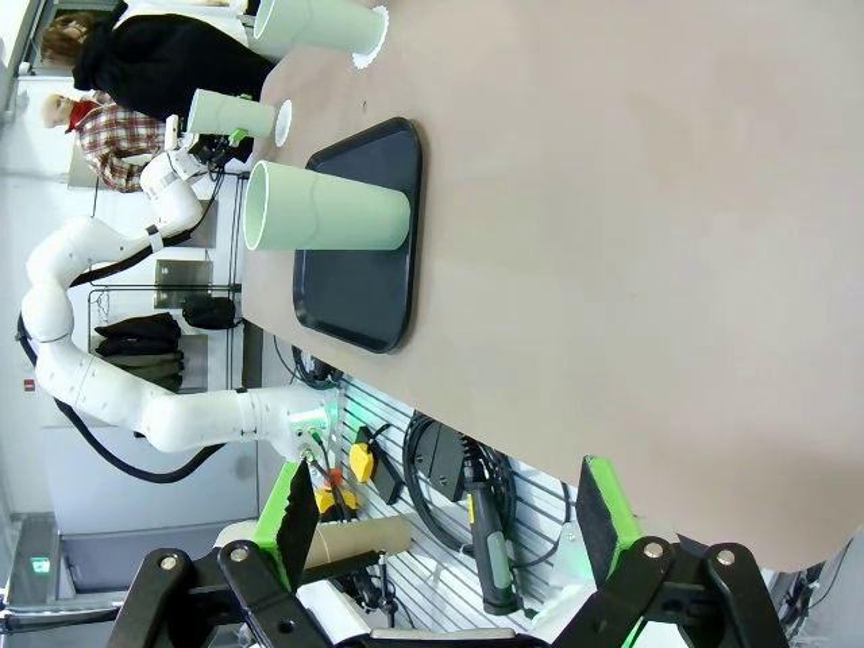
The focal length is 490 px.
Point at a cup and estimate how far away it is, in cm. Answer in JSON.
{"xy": [299, 208], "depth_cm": 42.1}
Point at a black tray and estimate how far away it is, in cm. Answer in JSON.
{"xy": [353, 296], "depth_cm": 61.4}
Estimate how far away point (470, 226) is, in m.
0.429
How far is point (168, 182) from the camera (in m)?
0.902
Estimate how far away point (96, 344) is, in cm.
348.0
